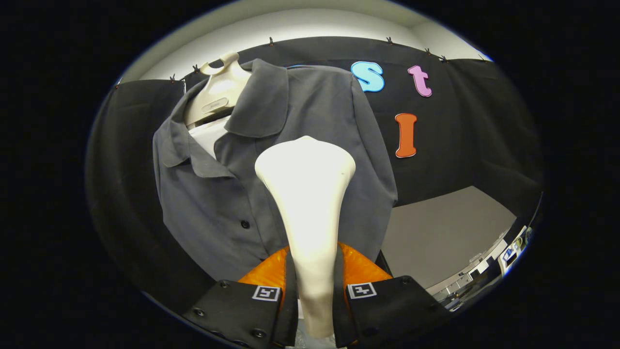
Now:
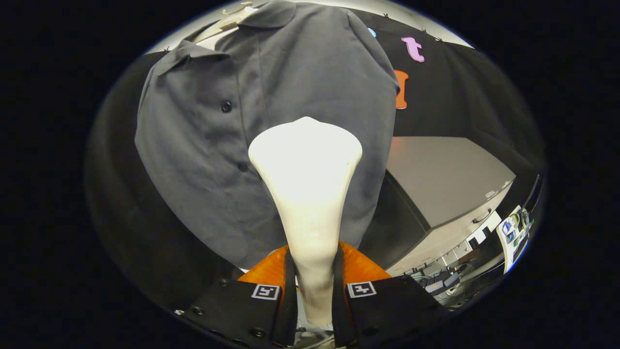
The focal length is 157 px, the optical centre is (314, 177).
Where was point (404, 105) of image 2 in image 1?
[412, 153]
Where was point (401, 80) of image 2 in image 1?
[409, 124]
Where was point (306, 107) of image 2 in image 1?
hidden
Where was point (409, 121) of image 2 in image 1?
[419, 167]
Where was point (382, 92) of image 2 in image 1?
[381, 208]
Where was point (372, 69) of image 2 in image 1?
[375, 186]
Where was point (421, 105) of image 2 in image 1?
[429, 149]
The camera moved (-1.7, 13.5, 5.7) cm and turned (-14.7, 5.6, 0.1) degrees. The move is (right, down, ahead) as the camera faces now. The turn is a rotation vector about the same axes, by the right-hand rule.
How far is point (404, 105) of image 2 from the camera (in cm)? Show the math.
Same point in image 1: (412, 153)
Lens distortion: too large to triangulate
Depth ≈ 86.0 cm
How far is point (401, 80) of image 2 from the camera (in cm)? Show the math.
Same point in image 1: (409, 124)
Lens distortion: too large to triangulate
Depth ≈ 73.0 cm
